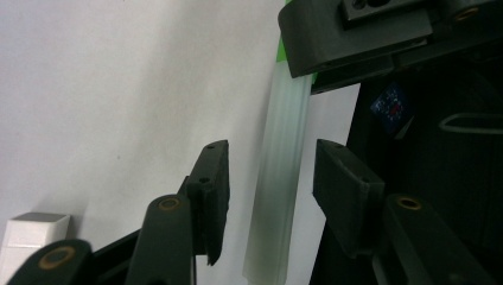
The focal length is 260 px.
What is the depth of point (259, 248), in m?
0.08
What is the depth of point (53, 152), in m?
0.14
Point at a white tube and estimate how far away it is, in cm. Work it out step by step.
Pixel: (266, 259)
Edges: (258, 171), (298, 177)
Apparent size = sqrt((298 - 258)^2 + (177 - 171)^2) = 40 px
Physical size: about 1.3 cm
Distance = focal length * physical size / apparent size = 260 * 1.3 / 40 = 8.4 cm
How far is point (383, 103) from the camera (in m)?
0.20
